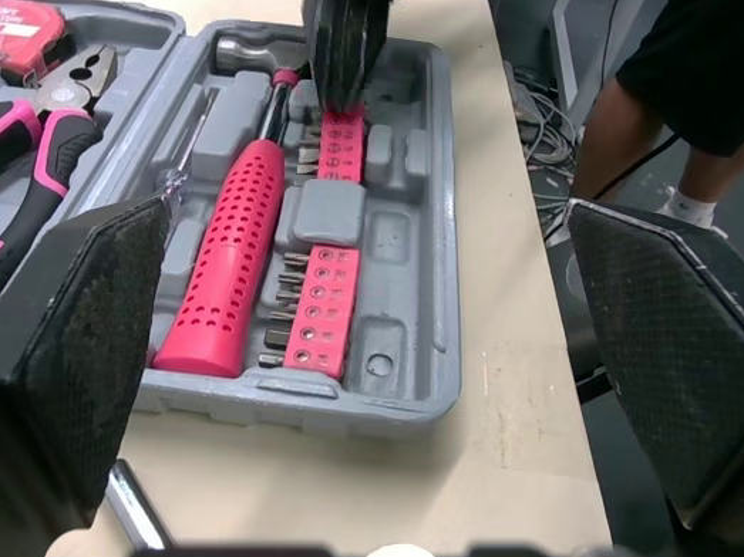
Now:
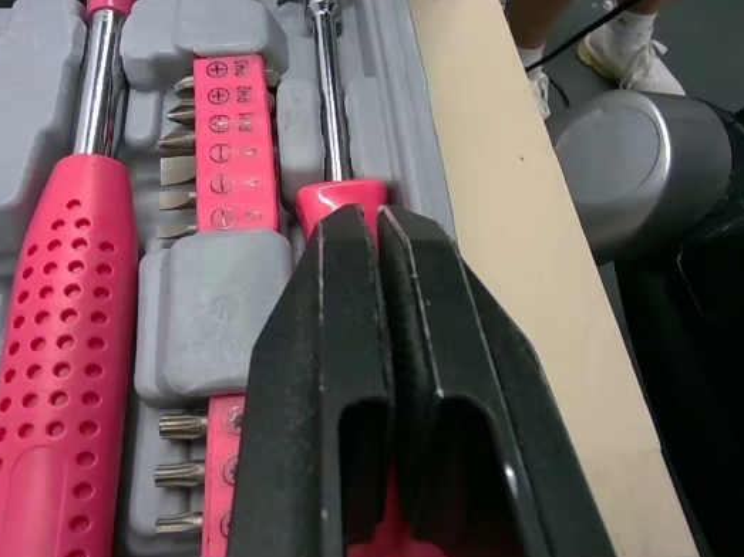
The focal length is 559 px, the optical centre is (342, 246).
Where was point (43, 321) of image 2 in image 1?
[237, 199]
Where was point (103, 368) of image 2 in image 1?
[262, 225]
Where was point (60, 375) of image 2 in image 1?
[243, 221]
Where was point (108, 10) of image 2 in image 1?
[284, 82]
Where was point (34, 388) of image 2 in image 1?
[230, 224]
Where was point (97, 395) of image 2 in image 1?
[257, 235]
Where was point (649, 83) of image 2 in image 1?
hidden
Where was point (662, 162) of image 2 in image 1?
hidden
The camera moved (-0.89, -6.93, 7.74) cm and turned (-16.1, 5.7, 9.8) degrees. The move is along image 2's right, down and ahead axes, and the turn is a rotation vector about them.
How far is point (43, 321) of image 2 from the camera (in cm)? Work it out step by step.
In image 1: (237, 199)
Lens distortion: small
Corrected for the turn = (237, 199) rotated by (16.1, -5.7, -9.8) degrees = (148, 56)
Shift in y = 56 - 321 = -265 px
Pixels from centre = 56 - 246 = -190 px
Depth = (focal length * move down - pixels from centre * move ahead) / shift = (559 * (-6.93) - (-190) * 7.74) / (-265) = (-3873.87 - (-1470.6)) / (-265) = -2403.27 / (-265) = 9.1 cm
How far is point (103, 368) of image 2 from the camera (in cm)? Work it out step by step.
In image 1: (262, 225)
Lens distortion: small
Corrected for the turn = (262, 225) rotated by (16.1, -5.7, -9.8) degrees = (182, 81)
Shift in y = 81 - 368 = -287 px
Pixels from centre = 81 - 246 = -165 px
Depth = (focal length * move down - pixels from centre * move ahead) / shift = (559 * (-6.93) - (-165) * 7.74) / (-287) = (-3873.87 - (-1277.1)) / (-287) = -2596.77 / (-287) = 9.0 cm
